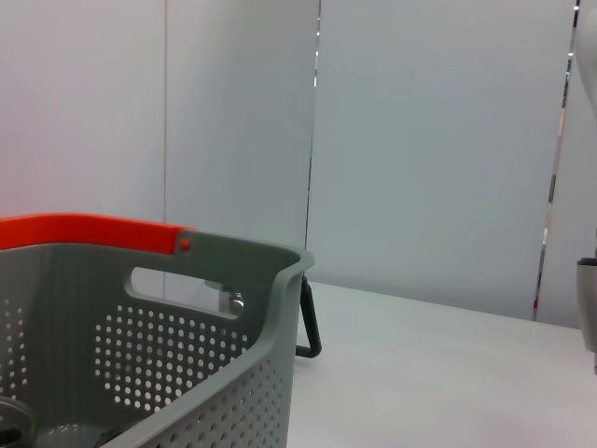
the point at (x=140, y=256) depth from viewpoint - 46.2 cm
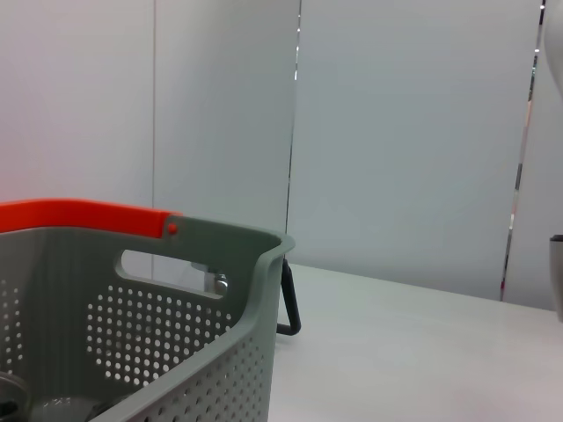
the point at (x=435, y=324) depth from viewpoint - 73.9 cm
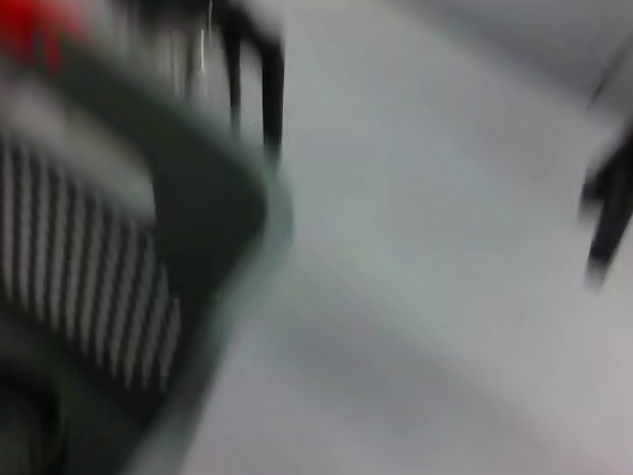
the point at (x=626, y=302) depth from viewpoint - 60.0 cm
